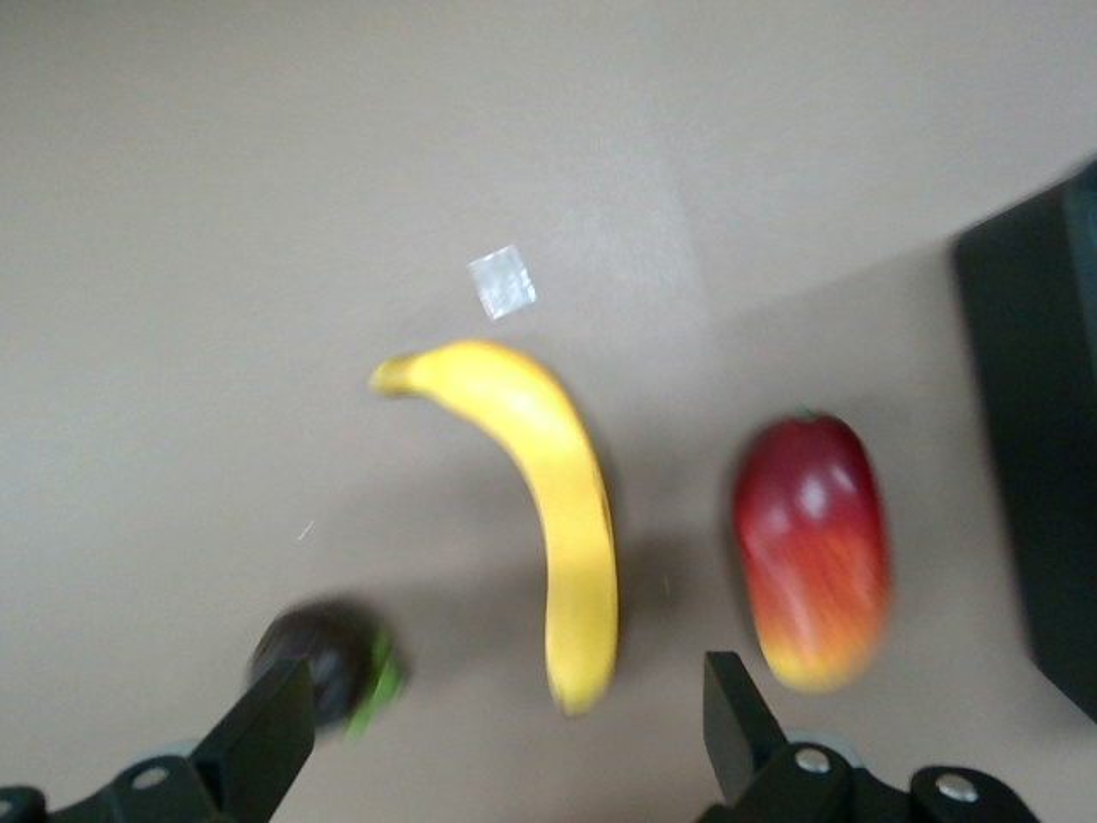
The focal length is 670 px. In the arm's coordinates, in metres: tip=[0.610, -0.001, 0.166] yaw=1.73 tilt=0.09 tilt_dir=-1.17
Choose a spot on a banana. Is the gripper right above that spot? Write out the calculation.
Banana: pixel (485, 381)
Spot straight below the gripper: (556, 526)
Error right in the picture ≈ -0.030 m
Error up in the picture ≈ 0.066 m
Picture right, in the arm's axes = (cos(yaw), sin(yaw)) = (cos(1.73), sin(1.73)) = (-0.159, 0.987)
Picture up, in the arm's axes = (-sin(yaw), cos(yaw)) = (-0.987, -0.159)
Move = error right × picture right + error up × picture up = -0.030 × (-0.159, 0.987) + 0.066 × (-0.987, -0.159) = (-0.060, -0.040) m
Goal = tip + move = (0.610, -0.001) + (-0.060, -0.040) = (0.550, -0.041) m
Distance to move = √((-0.060)² + (-0.040)²) = 0.072 m
Lined up (within 0.02 m)? 0.072 ≥ 0.02, so no
